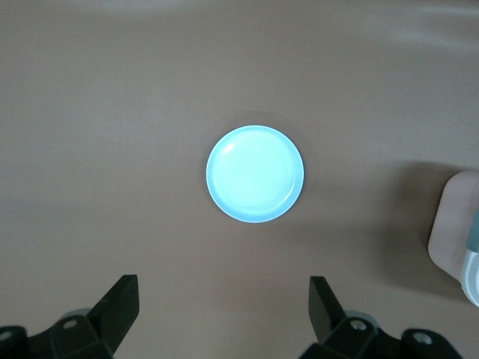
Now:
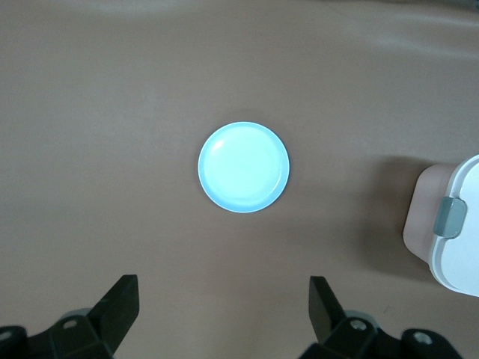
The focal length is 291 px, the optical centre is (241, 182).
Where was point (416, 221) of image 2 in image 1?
[444, 232]
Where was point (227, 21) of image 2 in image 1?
[237, 18]
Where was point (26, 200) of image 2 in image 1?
[29, 207]
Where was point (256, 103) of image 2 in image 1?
[268, 105]
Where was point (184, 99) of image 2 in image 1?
[191, 101]
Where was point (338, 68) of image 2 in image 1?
[357, 66]
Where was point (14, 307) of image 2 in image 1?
[17, 319]
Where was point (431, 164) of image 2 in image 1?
[460, 170]
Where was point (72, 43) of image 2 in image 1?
[75, 44]
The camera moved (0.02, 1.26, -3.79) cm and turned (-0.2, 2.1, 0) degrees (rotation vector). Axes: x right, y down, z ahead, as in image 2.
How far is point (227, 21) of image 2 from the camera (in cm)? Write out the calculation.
Match in image 1: (237, 18)
Lens distortion: small
Corrected for the turn = (237, 18) rotated by (0.2, -2.1, 0) degrees = (226, 16)
Parallax in y = 16 - 21 = -5 px, too small to triangulate
Depth by eye ≈ 58.2 cm
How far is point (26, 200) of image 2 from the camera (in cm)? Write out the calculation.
Match in image 1: (29, 207)
Lens distortion: small
Corrected for the turn = (29, 207) rotated by (0.2, -2.1, 0) degrees = (12, 207)
Parallax in x = 12 - 26 = -14 px
Pixels from centre = 12 - 241 = -229 px
Depth = (focal length * move right - pixels from centre * move ahead) / parallax = (291 * 0.02 - (-229) * (-3.79)) / (-14) = (5.82 - 867.91) / (-14) = -862.09 / (-14) = 61.6 cm
